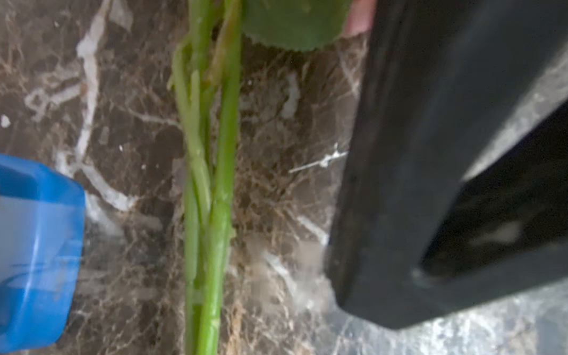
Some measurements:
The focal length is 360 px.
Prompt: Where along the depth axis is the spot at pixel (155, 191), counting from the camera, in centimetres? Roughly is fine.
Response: The depth is 11 centimetres.

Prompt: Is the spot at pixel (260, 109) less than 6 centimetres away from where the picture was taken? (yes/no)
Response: No.

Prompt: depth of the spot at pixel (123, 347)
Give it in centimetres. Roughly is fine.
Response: Close to 10 centimetres.

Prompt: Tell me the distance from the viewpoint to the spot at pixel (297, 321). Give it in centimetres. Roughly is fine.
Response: It's roughly 11 centimetres from the lens.

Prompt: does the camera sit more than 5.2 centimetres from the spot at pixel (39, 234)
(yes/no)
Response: Yes.

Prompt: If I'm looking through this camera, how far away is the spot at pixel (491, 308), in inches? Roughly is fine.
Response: Approximately 5 inches.

